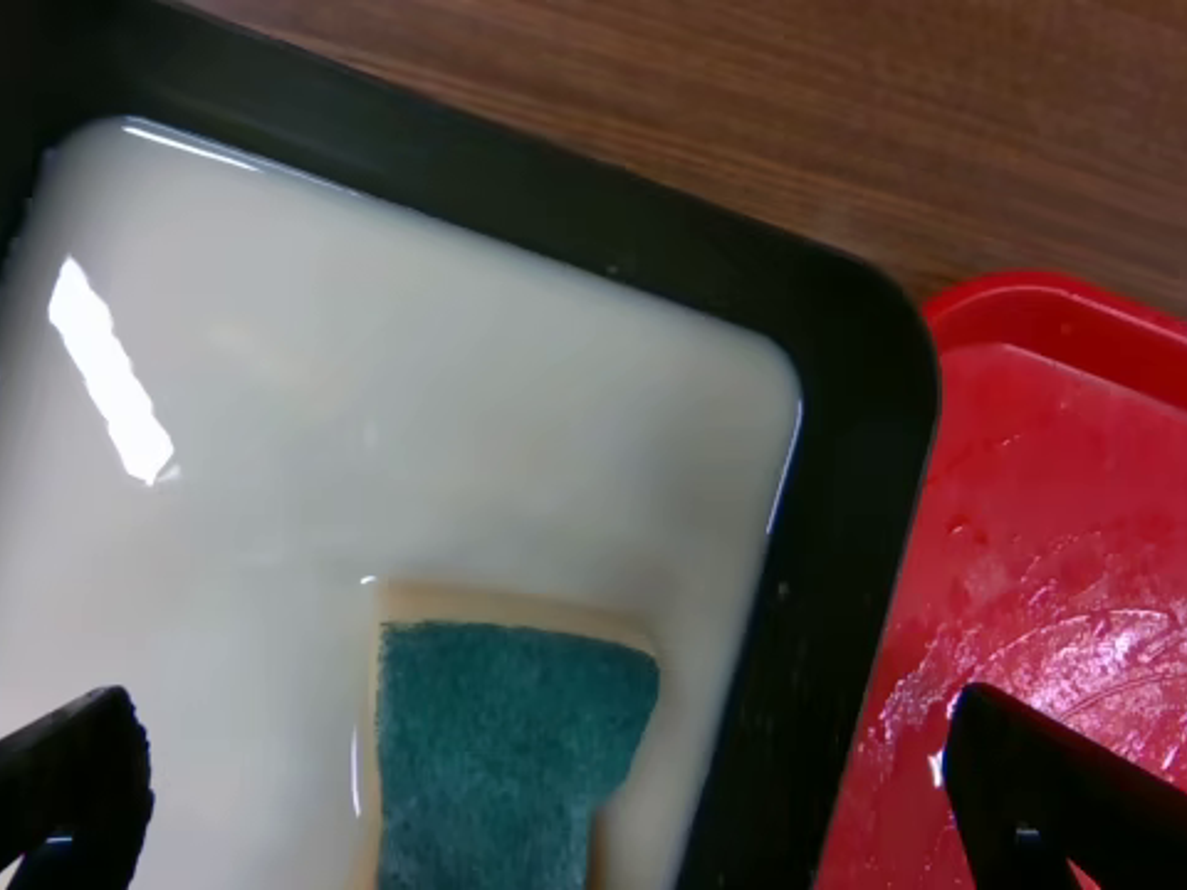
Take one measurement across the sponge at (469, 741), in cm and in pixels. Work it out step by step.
True size: about 4.8 cm
Opposite edges: (374, 735), (633, 753)
Size in pixels = sqrt((633 - 374)^2 + (753 - 735)^2) = 260 px
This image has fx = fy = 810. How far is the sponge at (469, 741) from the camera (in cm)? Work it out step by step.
Depth = focal length * true size / size in pixels = 810 * 4.8 / 260 = 15.0 cm
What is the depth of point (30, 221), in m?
0.160
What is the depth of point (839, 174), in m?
0.195
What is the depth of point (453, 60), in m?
0.179
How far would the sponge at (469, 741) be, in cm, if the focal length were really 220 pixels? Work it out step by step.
Depth = focal length * true size / size in pixels = 220 * 4.8 / 260 = 4.1 cm
